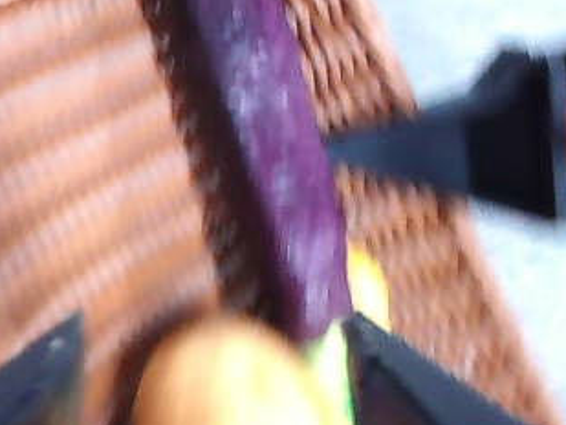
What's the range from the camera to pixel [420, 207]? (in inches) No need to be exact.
about 14 in

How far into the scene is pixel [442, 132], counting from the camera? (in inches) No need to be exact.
about 12 in

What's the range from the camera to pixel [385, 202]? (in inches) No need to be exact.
about 14 in

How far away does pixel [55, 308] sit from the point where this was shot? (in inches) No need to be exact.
about 11 in

